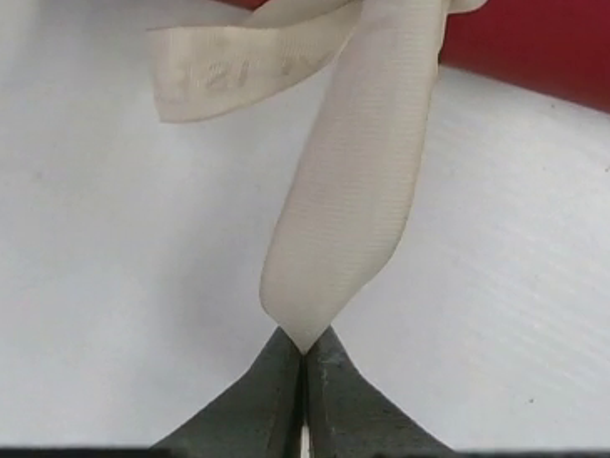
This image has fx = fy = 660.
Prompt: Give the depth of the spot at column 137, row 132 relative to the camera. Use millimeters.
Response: 221 mm, roughly.

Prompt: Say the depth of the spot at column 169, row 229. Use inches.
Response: 9.0 in, roughly.

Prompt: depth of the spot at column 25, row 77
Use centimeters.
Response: That's 22.2 cm.

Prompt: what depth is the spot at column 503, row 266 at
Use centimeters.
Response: Approximately 21.3 cm.

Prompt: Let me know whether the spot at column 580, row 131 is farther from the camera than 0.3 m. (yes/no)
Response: no

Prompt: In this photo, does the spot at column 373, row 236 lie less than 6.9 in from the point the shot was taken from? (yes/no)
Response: yes

